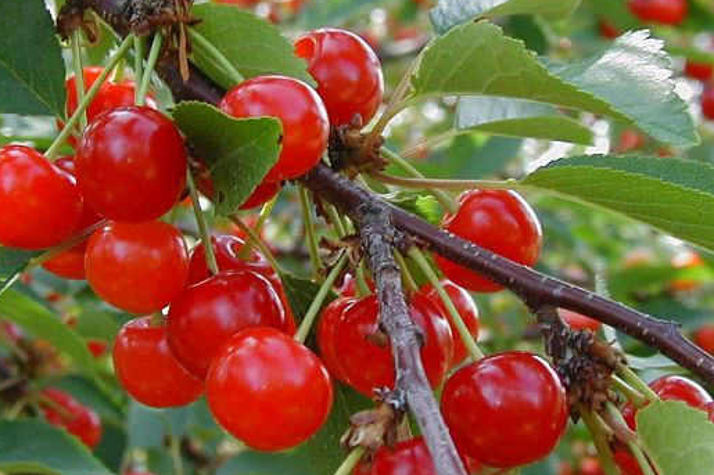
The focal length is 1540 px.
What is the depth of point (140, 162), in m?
0.243
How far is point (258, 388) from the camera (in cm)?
22.9
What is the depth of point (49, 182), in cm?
25.6
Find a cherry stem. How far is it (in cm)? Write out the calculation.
Pixel: (447, 302)
Edge pixels: (412, 247), (480, 359)
Span in the image = √((480 - 412)² + (359 - 247)²) = 131 px
True span ≈ 2.1 cm
Depth = focal length · true span / span in the image = 1540 · 2.1 / 131 = 24.7 cm
